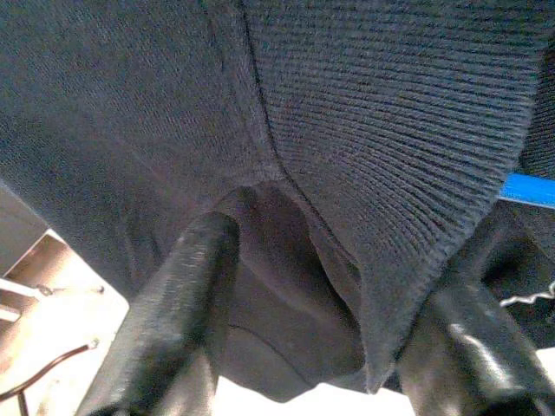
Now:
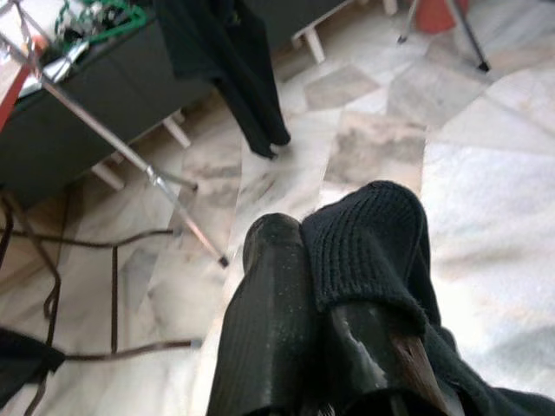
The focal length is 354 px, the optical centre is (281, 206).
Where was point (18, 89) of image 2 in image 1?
out of view
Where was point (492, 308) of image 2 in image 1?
hidden
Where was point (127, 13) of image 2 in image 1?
out of view
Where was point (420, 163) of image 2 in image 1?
hidden
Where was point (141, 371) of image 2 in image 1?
out of view
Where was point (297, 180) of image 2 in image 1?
hidden
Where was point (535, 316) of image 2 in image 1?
hidden
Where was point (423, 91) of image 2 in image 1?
hidden
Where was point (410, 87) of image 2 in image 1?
hidden
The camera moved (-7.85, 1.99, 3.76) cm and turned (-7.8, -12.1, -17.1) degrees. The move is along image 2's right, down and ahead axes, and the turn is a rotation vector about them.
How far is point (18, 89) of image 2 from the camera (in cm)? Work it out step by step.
Match in image 1: out of view, so can't triangulate
Depth ≈ 75.6 cm
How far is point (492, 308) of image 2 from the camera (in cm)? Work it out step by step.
Match in image 1: hidden, so can't triangulate
Depth ≈ 72.1 cm
